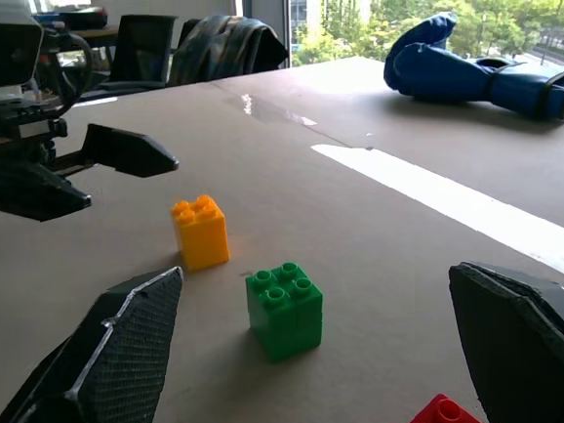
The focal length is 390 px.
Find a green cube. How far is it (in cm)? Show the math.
Pixel: (284, 300)
Edges: (270, 271), (302, 350)
Size in the image = √((302 - 270)² + (350 - 271)²) = 85 px
True size ≈ 4.5 cm
Depth = focal length × true size / size in the image = 390 × 4.5 / 85 = 20.6 cm
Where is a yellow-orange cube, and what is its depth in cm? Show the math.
Pixel: (199, 219)
Edges: (193, 202), (211, 266)
Size in the image = √((211 - 193)² + (266 - 202)²) = 66 px
True size ≈ 4.5 cm
Depth = focal length × true size / size in the image = 390 × 4.5 / 66 = 26.6 cm
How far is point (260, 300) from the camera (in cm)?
19.0
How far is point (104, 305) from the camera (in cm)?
7.5
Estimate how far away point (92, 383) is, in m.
0.06
